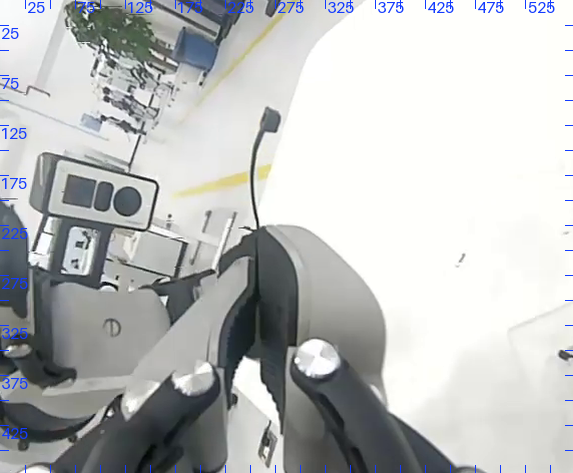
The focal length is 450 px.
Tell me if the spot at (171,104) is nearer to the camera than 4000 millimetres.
no
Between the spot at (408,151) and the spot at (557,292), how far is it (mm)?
218
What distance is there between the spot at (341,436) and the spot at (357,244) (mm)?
413
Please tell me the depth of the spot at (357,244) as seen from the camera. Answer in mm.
483
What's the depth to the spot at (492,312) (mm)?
312
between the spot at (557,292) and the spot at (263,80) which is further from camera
spot at (263,80)
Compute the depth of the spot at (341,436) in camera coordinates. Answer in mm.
76
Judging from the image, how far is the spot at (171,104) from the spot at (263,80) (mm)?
2612
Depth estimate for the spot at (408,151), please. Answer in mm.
458
